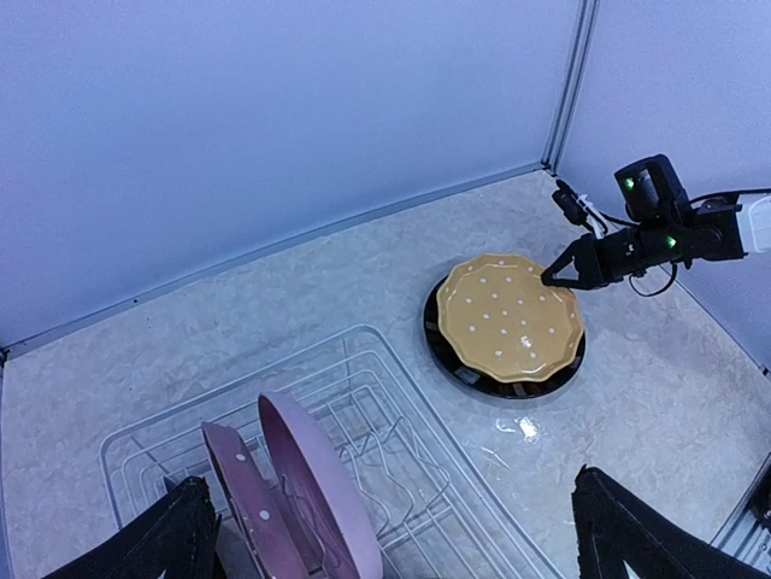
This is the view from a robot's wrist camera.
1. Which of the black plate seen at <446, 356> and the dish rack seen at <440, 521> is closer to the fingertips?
The dish rack
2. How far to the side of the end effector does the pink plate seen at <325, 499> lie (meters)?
Left by 0.038 m
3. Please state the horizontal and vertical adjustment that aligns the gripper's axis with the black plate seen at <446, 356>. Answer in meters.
Right by 0.073 m; down by 0.210 m
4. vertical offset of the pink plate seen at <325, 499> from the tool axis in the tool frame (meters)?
Down by 0.133 m
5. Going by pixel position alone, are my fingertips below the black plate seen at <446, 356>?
Yes
